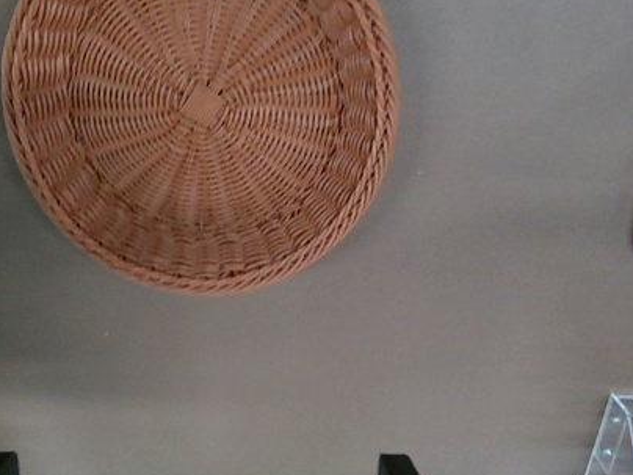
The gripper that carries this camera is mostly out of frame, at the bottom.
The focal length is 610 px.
In the gripper's camera frame, the direction toward the basket at (201, 79) is up.
The lateral offset of the basket at (201, 79) from the gripper fingertips is 23 millimetres left.
The forward distance from the fingertips along the tool axis to the basket at (201, 79) is 344 millimetres.
